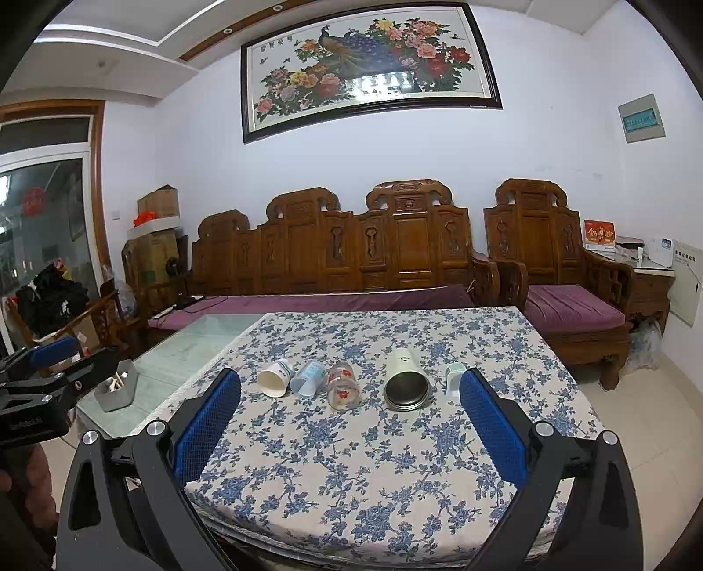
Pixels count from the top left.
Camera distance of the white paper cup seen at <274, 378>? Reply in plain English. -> Seen from the camera, the white paper cup seen at <274, 378> lies at a depth of 22.0 inches.
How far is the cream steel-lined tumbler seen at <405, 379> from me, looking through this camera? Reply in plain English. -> The cream steel-lined tumbler seen at <405, 379> has a depth from the camera of 19.8 inches.
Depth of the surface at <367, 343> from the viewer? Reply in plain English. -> Seen from the camera, the surface at <367, 343> lies at a depth of 30.4 inches.
